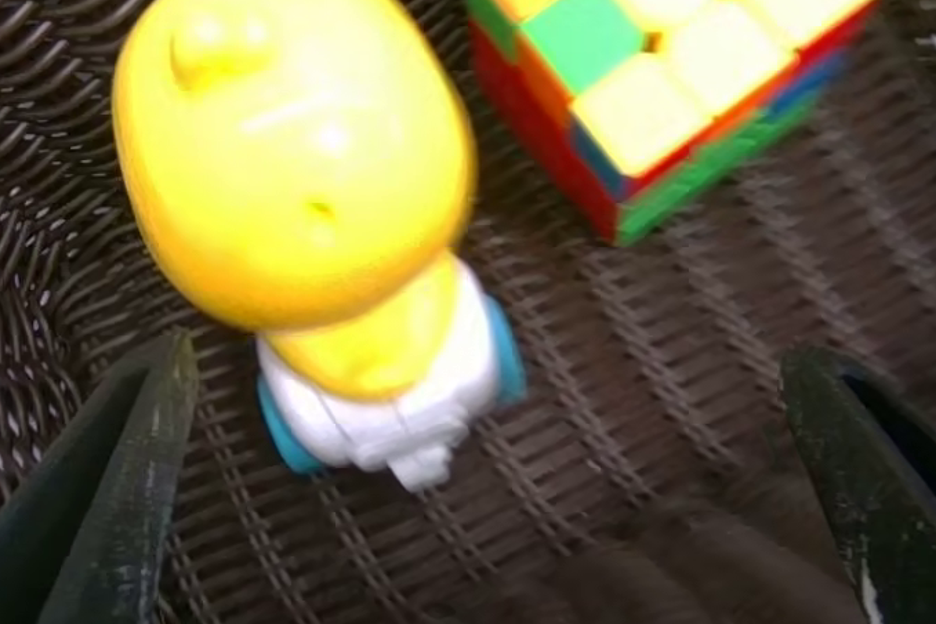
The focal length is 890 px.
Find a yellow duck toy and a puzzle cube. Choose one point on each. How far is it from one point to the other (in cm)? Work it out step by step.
Yellow duck toy: pixel (286, 102), depth ≈ 10.9 cm
Puzzle cube: pixel (666, 6), depth ≈ 16.5 cm
Offset across the image ≈ 7.2 cm
Depth offset = 16.5 − 10.9 = 5.6 cm
Straight-line distance = √(offset across the image² + depth offset²) = √(7.2² + 5.6²) = 9.1 cm
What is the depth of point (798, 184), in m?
0.220
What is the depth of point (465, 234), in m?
0.226
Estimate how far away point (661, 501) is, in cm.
21.2
